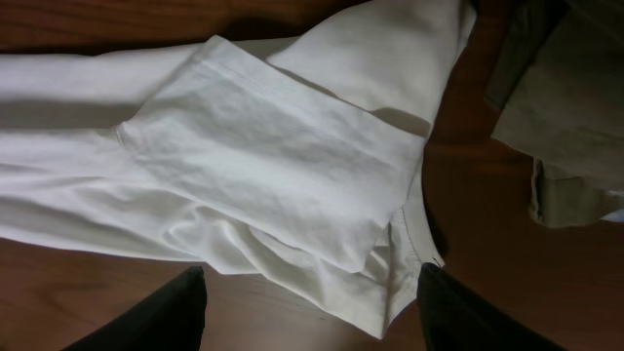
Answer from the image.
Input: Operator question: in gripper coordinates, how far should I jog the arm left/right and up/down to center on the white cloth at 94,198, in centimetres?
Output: It's 17.6cm to the left and 5.3cm down in the gripper's frame.
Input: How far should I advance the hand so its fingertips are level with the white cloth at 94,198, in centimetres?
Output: I'd say 15.1cm.
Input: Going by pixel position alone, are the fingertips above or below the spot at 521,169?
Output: The fingertips appear below the spot at 521,169 in the image.
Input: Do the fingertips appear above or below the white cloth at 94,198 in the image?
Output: In the image, the fingertips are below the white cloth at 94,198.
